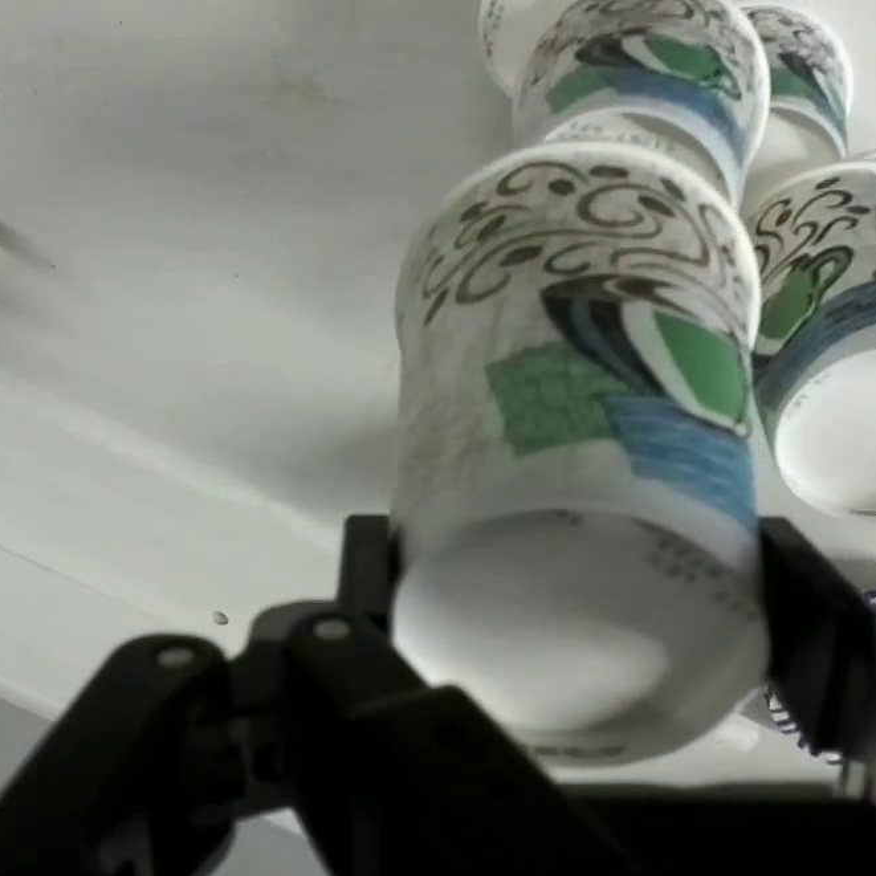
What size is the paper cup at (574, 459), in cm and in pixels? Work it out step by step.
Real size ~ 12.2 cm
Endpoints: (564, 142), (584, 762)
Size in pixels = sqrt((584 - 564)**2 + (762 - 142)**2) = 620 px
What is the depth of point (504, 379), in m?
0.161
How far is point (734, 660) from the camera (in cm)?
15.3
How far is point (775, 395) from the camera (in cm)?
29.0
